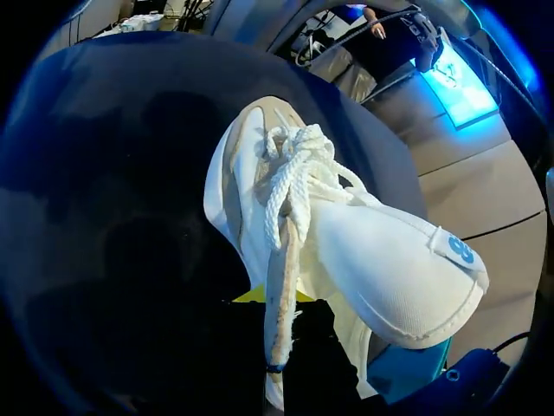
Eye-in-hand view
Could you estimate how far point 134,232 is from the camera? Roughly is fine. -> The depth is 12 cm.
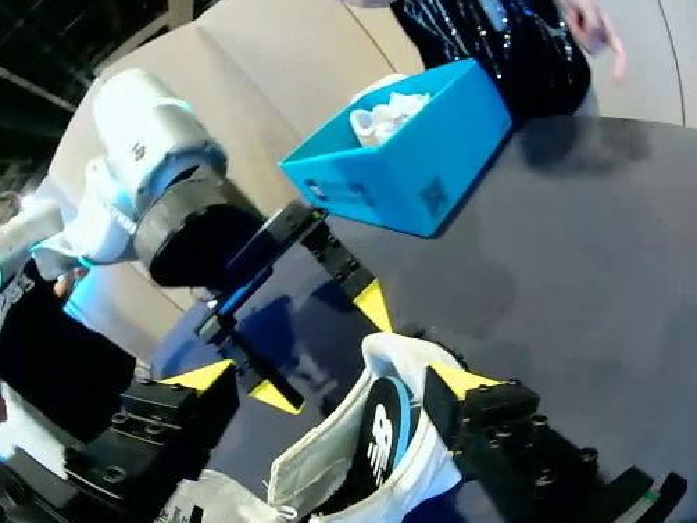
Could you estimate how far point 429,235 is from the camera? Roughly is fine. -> The depth is 38 cm.
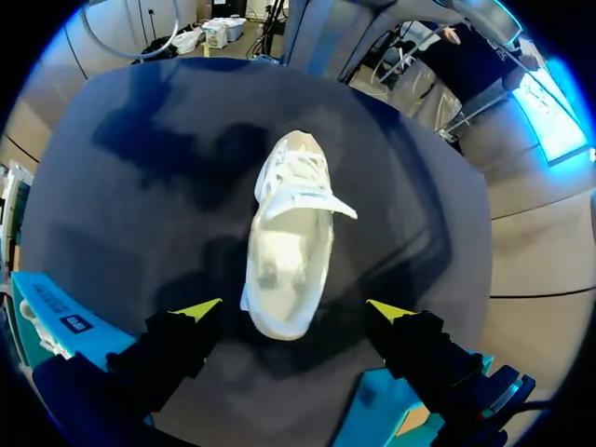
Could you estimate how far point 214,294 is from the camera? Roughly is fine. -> The depth is 26 cm.
